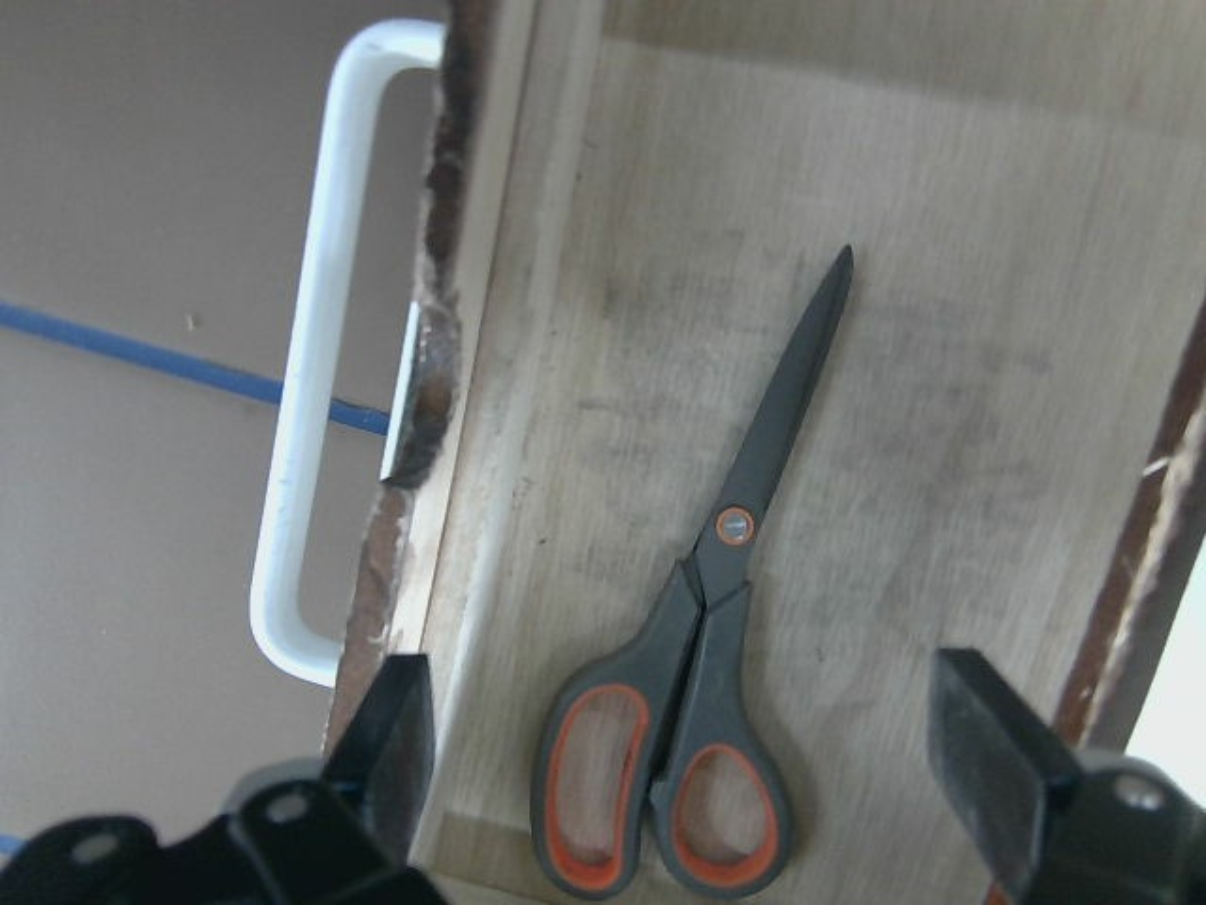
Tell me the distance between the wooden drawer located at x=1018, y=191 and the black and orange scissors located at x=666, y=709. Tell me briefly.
Around 17.0 centimetres, point to point.
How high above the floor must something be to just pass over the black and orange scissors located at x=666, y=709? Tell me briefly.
Its top is 13.3 centimetres up.
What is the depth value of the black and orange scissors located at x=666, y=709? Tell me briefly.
Approximately 24.9 centimetres.
